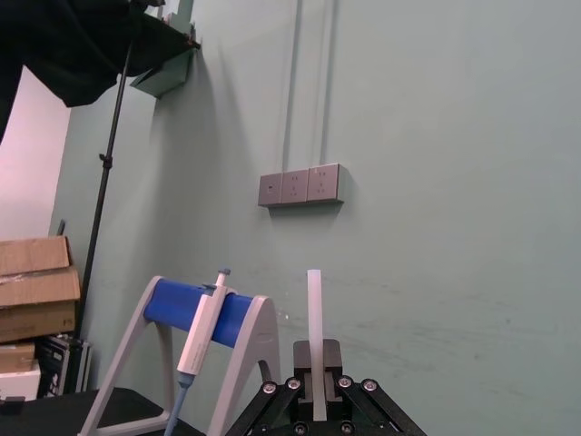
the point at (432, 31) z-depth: 78 cm.
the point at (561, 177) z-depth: 59 cm.
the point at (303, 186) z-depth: 90 cm.
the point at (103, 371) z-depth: 153 cm.
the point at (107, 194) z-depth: 180 cm.
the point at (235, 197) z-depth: 113 cm.
